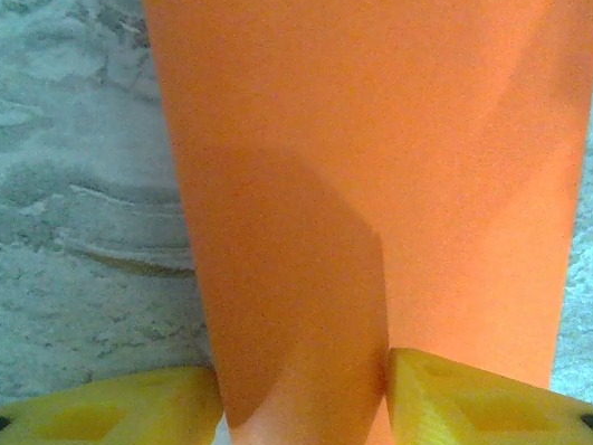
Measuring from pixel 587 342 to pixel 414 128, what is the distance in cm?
8.8

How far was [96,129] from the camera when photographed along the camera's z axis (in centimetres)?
6.6

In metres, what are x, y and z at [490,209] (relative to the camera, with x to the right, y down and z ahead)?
(0.041, -0.003, 0.093)

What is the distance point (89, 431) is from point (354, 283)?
0.05 meters

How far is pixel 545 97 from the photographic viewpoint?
0.287 ft

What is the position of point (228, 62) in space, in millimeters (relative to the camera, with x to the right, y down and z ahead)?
(-11, -25, 67)

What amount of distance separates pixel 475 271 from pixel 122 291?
73mm

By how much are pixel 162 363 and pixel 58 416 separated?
0.066 ft

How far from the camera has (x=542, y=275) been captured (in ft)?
0.34

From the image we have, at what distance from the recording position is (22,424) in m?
0.06

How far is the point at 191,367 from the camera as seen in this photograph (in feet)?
0.28

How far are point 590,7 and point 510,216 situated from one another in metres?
0.04

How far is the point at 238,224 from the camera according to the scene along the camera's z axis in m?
0.07

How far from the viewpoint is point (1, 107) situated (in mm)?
61

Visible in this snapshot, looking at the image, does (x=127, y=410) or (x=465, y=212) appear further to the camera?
(x=465, y=212)

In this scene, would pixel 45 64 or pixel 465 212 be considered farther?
pixel 465 212

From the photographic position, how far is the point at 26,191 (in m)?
0.07

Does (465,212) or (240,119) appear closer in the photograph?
(240,119)

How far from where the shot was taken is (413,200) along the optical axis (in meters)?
0.09

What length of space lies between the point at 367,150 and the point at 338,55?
1.7 centimetres

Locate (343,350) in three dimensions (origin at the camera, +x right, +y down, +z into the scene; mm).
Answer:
(9, 26, 89)
